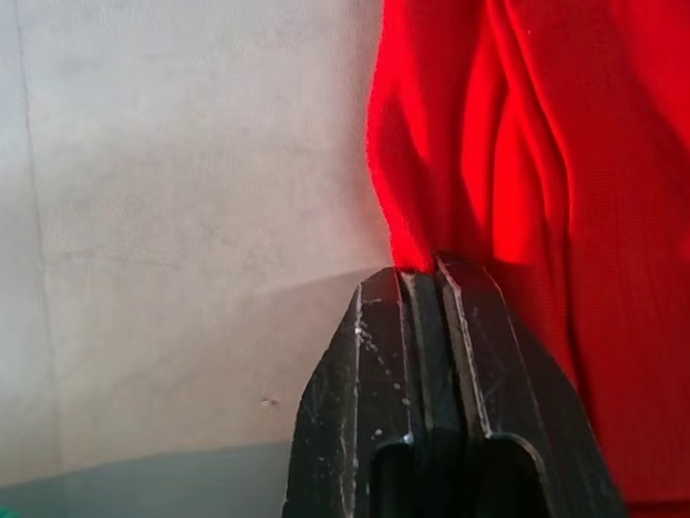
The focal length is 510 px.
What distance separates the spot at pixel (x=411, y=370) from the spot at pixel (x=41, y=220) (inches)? 3.2 inches
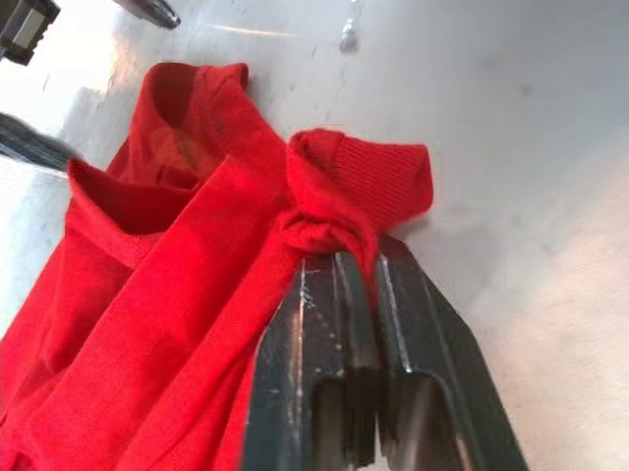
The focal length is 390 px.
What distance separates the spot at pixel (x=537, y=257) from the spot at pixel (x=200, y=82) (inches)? 5.2 inches
